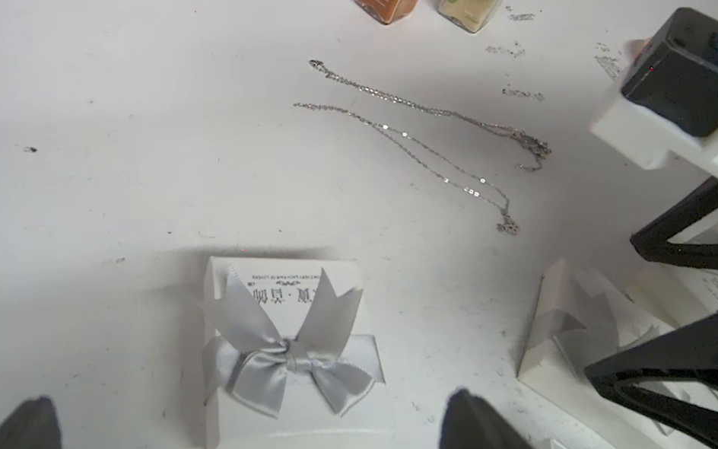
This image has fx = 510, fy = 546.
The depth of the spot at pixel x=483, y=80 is 18 inches.
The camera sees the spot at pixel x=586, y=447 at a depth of 12 inches.
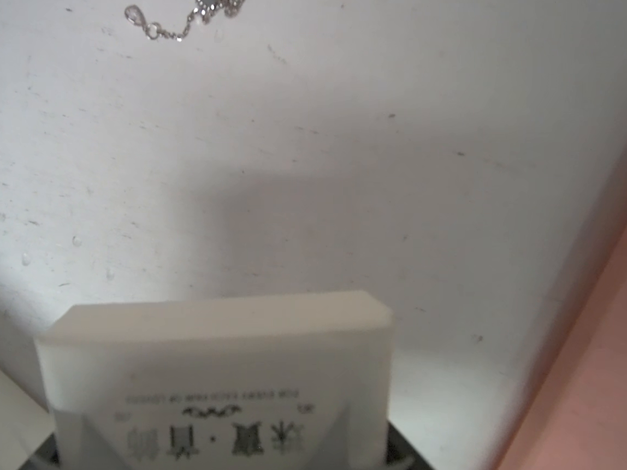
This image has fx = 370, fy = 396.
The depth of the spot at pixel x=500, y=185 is 6 inches.
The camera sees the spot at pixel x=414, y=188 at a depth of 6 inches.
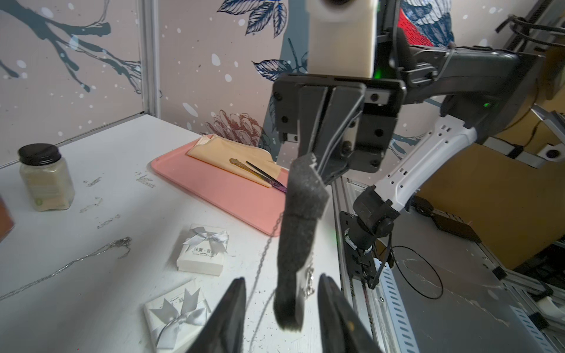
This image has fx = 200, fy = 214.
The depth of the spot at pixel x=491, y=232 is 33 inches.
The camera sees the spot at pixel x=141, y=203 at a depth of 16 inches.
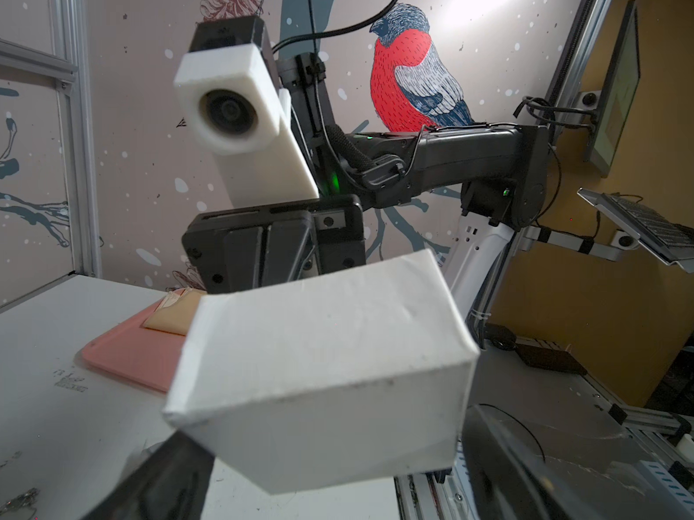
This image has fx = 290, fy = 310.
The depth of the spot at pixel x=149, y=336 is 22 inches.
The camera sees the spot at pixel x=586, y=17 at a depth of 23 inches.
